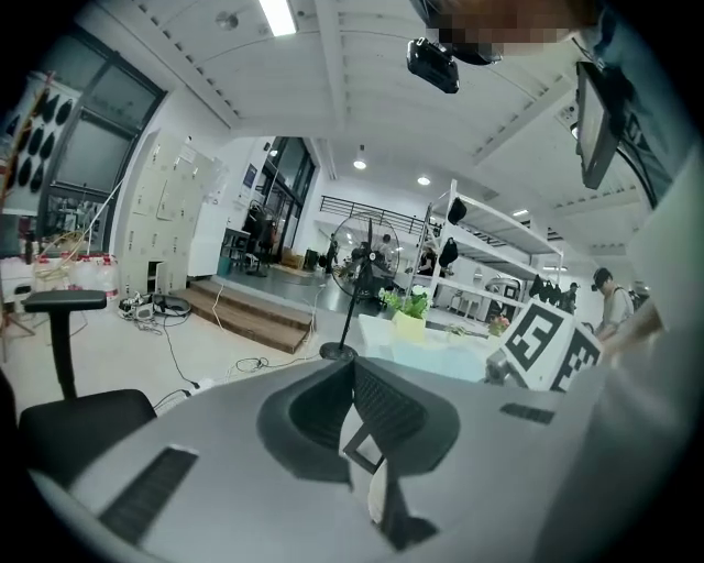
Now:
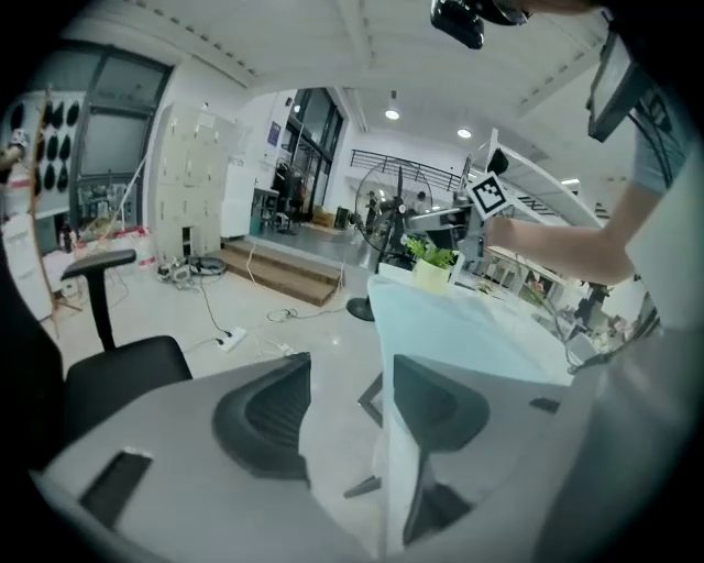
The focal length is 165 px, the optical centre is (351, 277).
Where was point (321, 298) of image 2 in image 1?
[293, 345]
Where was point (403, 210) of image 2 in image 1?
[373, 257]
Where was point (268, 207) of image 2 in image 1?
[238, 247]
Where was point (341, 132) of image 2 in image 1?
[312, 179]
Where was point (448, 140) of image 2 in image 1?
[408, 187]
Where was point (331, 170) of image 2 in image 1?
[301, 214]
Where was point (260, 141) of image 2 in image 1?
[236, 182]
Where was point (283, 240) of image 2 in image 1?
[251, 282]
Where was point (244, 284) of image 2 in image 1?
[211, 328]
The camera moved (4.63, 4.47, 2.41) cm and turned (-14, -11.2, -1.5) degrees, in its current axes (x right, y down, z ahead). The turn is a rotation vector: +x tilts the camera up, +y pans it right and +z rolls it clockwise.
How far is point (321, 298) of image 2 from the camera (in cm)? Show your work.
In image 1: (293, 345)
Lens distortion: small
Without the rotation = (293, 345) rotated by (14, 11.2, 1.5) degrees = (329, 298)
Disparity in x = 329 − 321 = 8 px, too small to triangulate
Depth ≈ 160.5 cm
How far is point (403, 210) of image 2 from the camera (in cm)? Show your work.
In image 1: (373, 257)
Lens distortion: small
Without the rotation = (373, 257) rotated by (14, 11.2, 1.5) degrees = (411, 213)
Disparity in x = 411 − 403 = 8 px, too small to triangulate
Depth ≈ 125.7 cm
